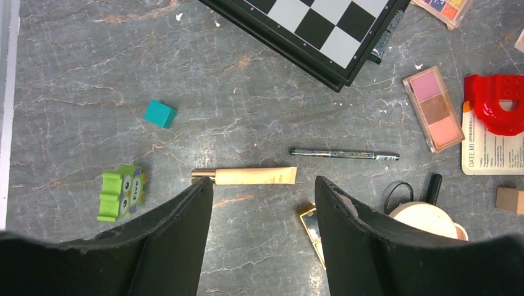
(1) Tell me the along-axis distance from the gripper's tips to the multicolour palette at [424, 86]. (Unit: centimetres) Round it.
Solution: Still 20 centimetres.
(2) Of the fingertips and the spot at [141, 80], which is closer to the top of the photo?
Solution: The spot at [141, 80] is closer to the top edge than the fingertips.
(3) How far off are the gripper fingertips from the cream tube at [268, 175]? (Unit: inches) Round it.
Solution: 7 inches in a straight line.
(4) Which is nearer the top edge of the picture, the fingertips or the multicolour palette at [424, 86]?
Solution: The multicolour palette at [424, 86] is closer to the top edge than the fingertips.
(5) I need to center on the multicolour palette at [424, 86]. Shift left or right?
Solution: Right, that's it.
